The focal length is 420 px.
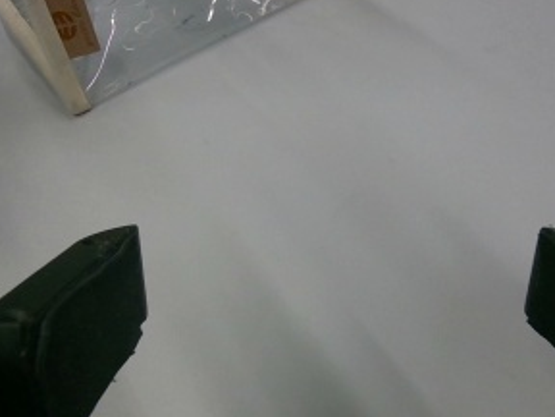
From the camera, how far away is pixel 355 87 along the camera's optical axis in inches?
8.65

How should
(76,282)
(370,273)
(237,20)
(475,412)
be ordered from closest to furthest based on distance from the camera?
(76,282) < (475,412) < (370,273) < (237,20)

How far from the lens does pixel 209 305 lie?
16.3 cm

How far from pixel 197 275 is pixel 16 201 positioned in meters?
0.104

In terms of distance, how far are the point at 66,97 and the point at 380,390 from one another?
0.693ft

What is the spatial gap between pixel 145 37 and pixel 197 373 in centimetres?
21.3

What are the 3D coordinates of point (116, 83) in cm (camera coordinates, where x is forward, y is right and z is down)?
(24.8, -9.2, -7.2)

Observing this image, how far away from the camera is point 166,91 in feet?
0.781

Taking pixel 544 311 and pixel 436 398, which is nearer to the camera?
pixel 544 311

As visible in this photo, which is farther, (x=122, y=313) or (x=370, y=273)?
(x=370, y=273)

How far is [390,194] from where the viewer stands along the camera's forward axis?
7.07 inches

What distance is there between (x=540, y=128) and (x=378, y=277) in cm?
10.9

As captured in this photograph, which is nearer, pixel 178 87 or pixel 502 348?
pixel 502 348

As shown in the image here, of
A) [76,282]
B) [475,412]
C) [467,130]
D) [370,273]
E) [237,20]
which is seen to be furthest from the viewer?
[237,20]

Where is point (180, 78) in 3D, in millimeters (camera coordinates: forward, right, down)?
(244, -55, -74)

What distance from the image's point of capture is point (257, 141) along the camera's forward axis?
0.208 metres

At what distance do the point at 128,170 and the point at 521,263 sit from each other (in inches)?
7.02

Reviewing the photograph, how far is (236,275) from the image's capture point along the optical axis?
16.8cm

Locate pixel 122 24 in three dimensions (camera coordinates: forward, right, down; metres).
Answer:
(0.282, -0.101, -0.121)

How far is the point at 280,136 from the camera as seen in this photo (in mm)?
208

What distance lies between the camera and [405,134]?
19.7 centimetres

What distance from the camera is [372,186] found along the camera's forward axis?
0.602 feet

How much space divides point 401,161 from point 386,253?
48 mm
